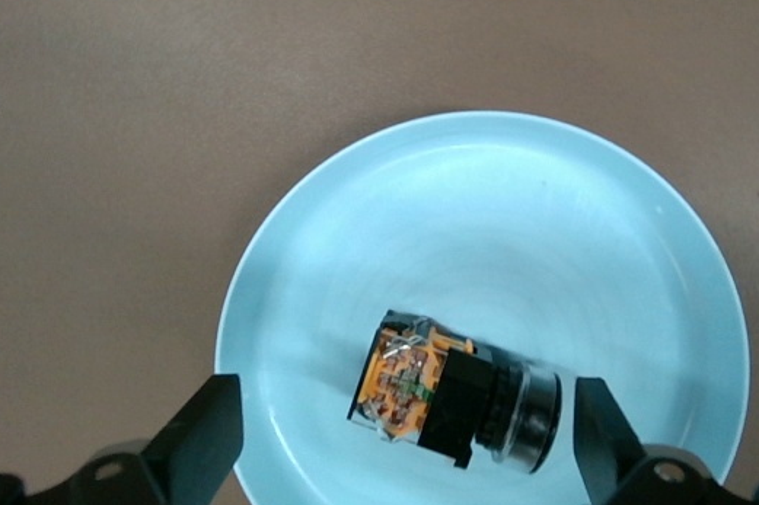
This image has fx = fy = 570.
How far must I push the gripper forward so the fingertips line up with the orange switch at column 453, row 396? Tell me briefly.
0.8 inches.
How much does the wrist need to advance for the fingertips to be even with the blue plate at column 484, row 203? Tell me briefly.
1.8 inches from the fingertips.
How much higher or lower than the tool line is the blue plate at column 484, row 203, as seen by the wrist camera? Answer in a sentence.
The blue plate at column 484, row 203 is 2.2 inches up.
How far left/right must the TCP travel to sit in line with the blue plate at column 484, row 203? Tell me briefly.
Roughly 1.0 inches to the right.
how much left or right till im lined up with the orange switch at column 453, row 396
Tell me briefly.
Just about 0.5 inches to the right.
